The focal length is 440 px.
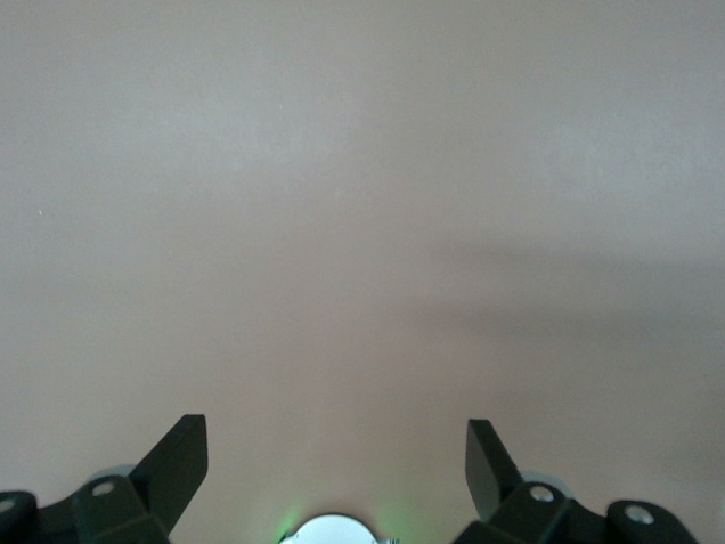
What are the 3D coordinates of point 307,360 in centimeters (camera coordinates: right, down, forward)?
(-8.4, 13.5, 66.8)

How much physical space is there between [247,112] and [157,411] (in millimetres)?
476

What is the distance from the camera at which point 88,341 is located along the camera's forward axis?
0.67 m

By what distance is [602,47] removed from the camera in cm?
57.8

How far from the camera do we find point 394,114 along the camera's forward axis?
0.60m

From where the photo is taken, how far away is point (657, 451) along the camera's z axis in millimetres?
673

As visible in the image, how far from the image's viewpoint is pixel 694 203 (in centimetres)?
60.7

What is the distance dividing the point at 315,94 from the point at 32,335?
0.56 m

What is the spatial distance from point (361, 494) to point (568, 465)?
1.079 ft

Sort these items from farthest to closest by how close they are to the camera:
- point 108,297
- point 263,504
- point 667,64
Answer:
point 263,504, point 108,297, point 667,64

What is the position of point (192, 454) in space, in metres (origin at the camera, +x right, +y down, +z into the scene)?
(-0.054, 0.058, 0.140)

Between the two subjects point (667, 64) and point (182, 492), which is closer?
point (182, 492)

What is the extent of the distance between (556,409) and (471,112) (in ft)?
1.50

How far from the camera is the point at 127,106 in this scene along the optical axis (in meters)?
0.61

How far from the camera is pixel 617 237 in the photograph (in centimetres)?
61.9

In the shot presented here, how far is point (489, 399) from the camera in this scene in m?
0.67

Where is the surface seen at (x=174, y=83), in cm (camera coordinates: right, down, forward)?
(-25.7, -25.7, 60.5)

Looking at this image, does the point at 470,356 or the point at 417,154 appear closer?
the point at 417,154

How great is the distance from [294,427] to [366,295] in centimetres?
24.0

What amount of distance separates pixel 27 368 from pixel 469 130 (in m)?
0.76

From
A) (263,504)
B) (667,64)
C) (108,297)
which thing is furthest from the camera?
(263,504)

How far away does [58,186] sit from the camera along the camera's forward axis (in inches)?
24.99

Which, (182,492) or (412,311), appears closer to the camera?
(182,492)
